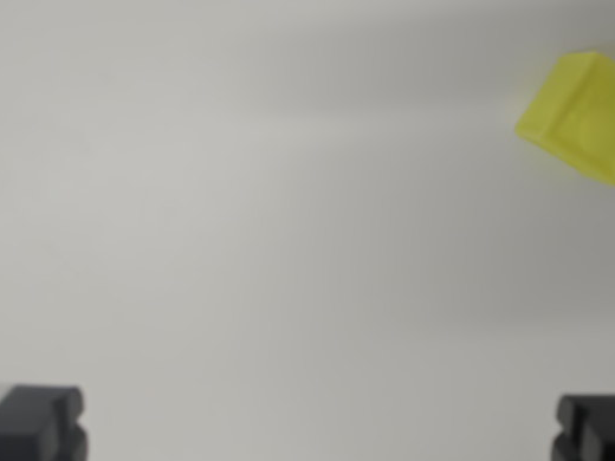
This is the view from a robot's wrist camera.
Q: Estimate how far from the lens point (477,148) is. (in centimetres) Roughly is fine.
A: 38 centimetres.
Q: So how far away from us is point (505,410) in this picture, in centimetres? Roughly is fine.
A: 42 centimetres.
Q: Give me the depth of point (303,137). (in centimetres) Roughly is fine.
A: 39 centimetres.
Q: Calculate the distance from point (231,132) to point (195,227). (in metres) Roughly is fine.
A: 0.07 metres.
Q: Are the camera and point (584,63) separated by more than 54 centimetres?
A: Nope.
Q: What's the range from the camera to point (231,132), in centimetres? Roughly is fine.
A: 39 centimetres.
